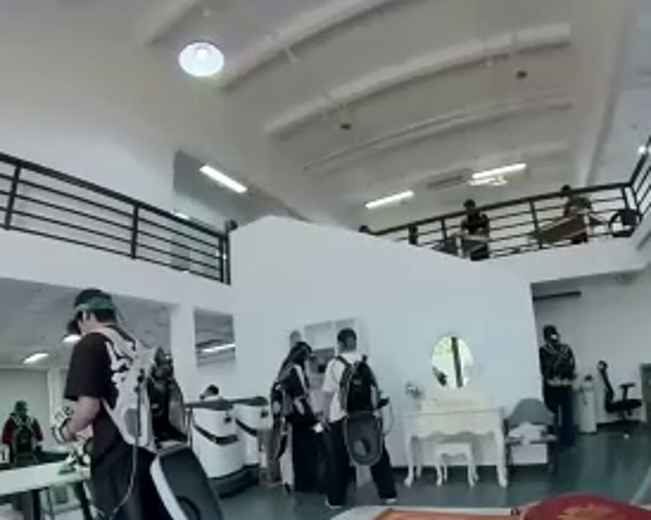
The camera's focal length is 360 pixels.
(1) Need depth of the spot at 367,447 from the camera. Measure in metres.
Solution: about 2.727 metres
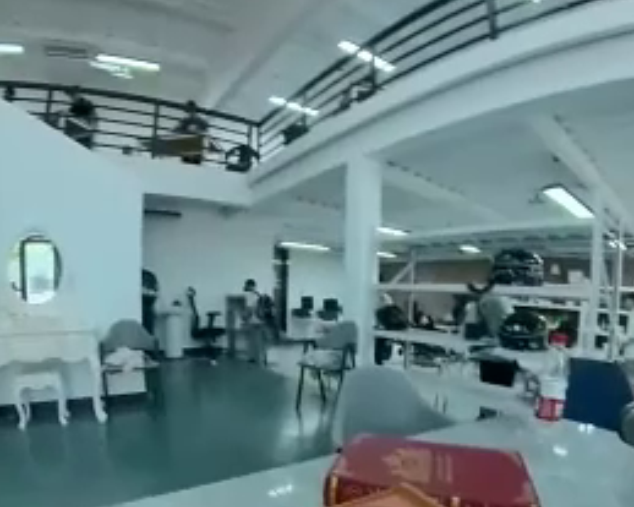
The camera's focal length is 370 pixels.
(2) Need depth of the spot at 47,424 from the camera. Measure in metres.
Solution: about 2.264 metres
